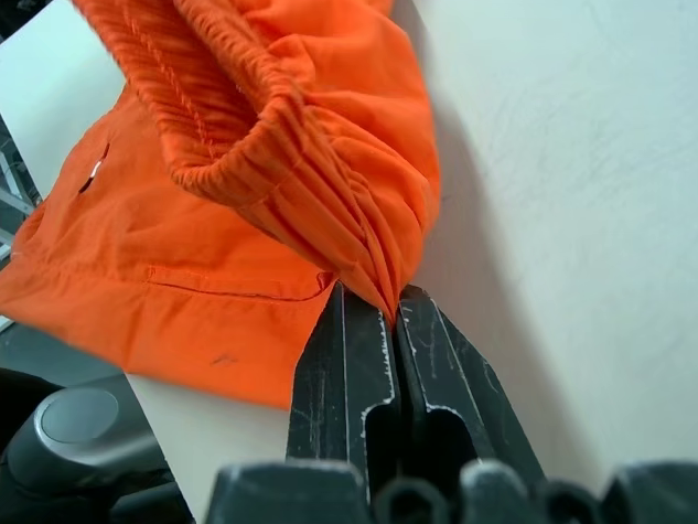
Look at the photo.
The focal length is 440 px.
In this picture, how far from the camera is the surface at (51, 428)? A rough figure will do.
roughly 37 cm
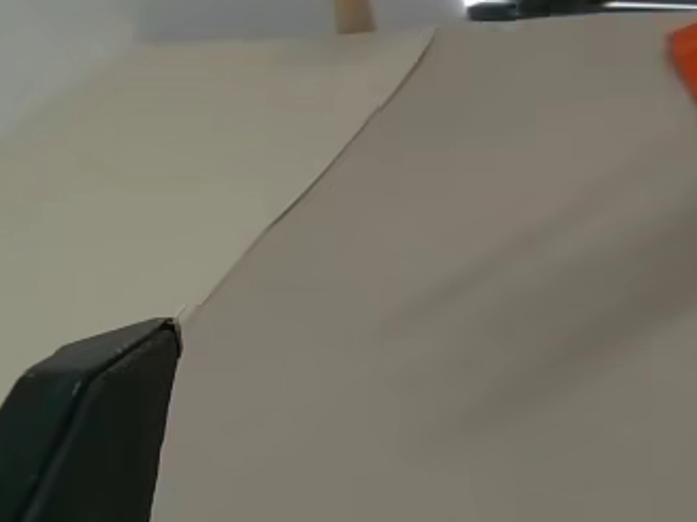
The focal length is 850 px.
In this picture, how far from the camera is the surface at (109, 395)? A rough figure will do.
roughly 8 cm
